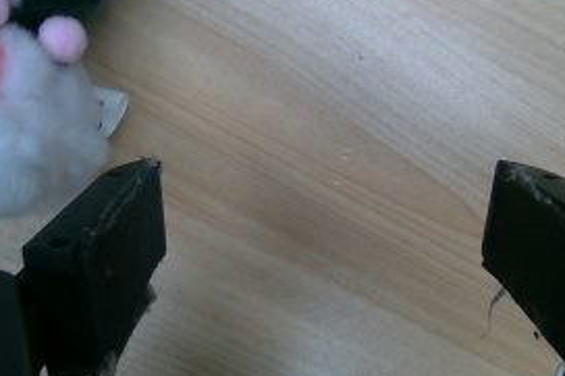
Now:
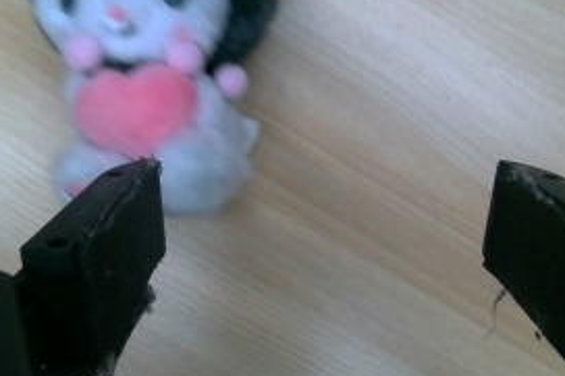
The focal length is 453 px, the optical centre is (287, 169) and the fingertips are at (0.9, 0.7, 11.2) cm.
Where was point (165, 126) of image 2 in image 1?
out of view
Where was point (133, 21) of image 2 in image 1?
out of view
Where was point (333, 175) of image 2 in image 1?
[227, 156]
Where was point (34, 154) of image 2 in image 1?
out of view
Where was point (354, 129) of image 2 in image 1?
[249, 100]
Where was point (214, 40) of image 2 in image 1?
out of view
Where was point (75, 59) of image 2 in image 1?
out of view
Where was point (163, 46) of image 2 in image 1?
out of view
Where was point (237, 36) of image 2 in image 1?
out of view
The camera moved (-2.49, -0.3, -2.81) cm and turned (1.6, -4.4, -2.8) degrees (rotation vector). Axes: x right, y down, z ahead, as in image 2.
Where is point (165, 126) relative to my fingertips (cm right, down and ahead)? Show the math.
Match in image 1: out of view, so can't triangulate
Depth ≈ 11.5 cm
Right of the camera = (x - centre x) × depth / focal length = (165 - 287) × 11.5 / 453 = -3.1 cm
Down from the camera = (y - centre y) × depth / focal length = (126 - 169) × 11.5 / 453 = -1.1 cm
Offset = (right, down, depth) - fingertips = (-3.1, -1.1, 11.5) - (0.9, 0.7, 11.2) = (-4.0, -1.8, 0.3) cm
Between the fingers? maybe
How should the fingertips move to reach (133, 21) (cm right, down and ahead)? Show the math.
Match in image 1: out of view, so can't triangulate
Depth ≈ 11.9 cm
Right of the camera = (x - centre x) × depth / focal length = (133 - 287) × 11.9 / 453 = -4.0 cm
Down from the camera = (y - centre y) × depth / focal length = (21 - 169) × 11.9 / 453 = -3.9 cm
Offset = (right, down, depth) - fingertips = (-4.0, -3.9, 11.9) - (0.9, 0.7, 11.2) = (-4.9, -4.6, 0.7) cm
Between the fingers? no
